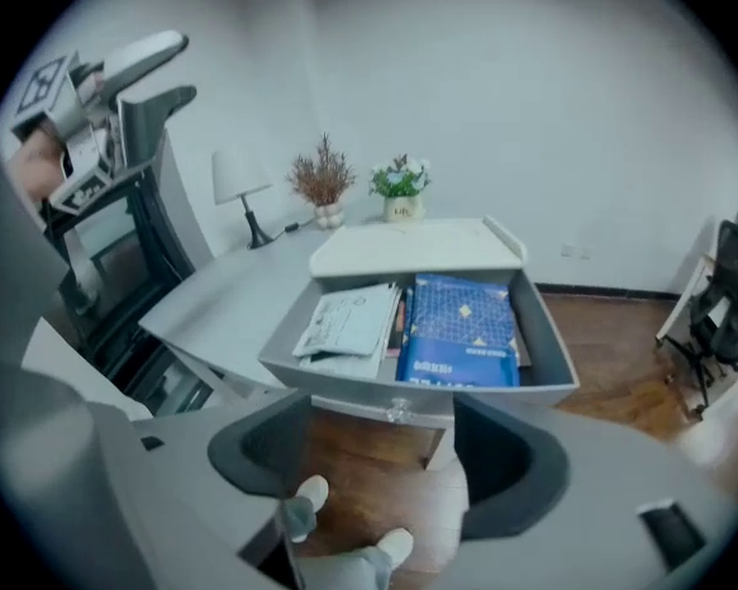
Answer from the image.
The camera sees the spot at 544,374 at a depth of 4 in.
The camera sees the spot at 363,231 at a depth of 12 in.
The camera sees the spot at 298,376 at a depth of 6 in.
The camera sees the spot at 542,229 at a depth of 35 in.
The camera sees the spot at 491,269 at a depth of 7 in.
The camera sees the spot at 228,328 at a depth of 11 in.
